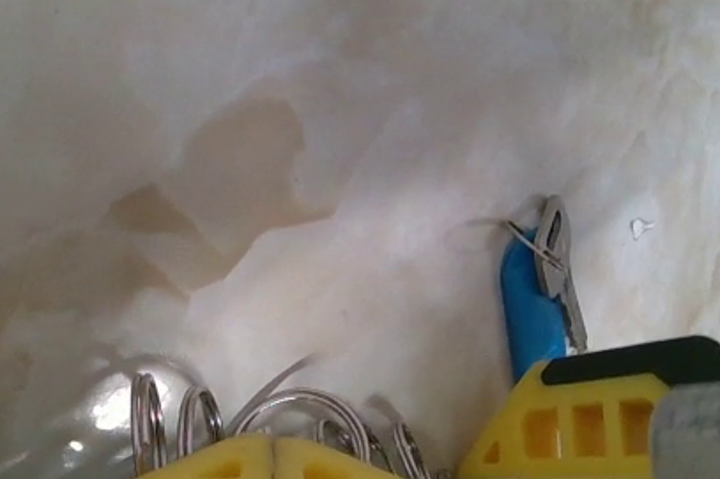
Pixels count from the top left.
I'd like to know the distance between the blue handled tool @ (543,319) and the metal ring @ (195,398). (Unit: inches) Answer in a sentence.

Measured point to point, the blue handled tool @ (543,319) and the metal ring @ (195,398) are 4.1 inches apart.

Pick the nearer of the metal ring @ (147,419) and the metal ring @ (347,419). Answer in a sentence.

Comparing the metal ring @ (147,419) and the metal ring @ (347,419), the smaller distance from the camera belongs to the metal ring @ (147,419).

